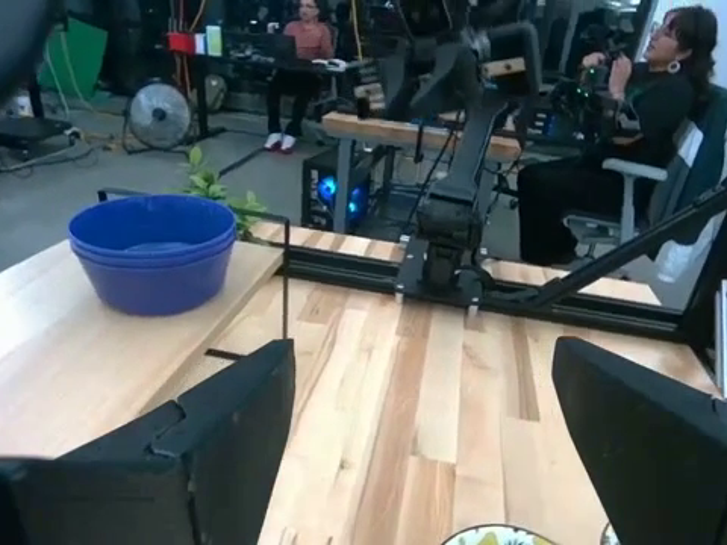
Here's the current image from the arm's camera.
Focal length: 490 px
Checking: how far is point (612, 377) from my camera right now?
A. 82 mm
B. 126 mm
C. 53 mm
A. 82 mm
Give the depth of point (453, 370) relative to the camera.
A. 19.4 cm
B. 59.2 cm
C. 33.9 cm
B. 59.2 cm
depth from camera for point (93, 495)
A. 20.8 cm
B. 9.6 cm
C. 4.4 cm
C. 4.4 cm
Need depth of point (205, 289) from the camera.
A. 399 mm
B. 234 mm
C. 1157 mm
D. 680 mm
A. 399 mm
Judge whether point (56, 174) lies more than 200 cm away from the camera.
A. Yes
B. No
A. Yes
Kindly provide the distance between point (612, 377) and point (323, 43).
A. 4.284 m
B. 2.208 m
A. 4.284 m
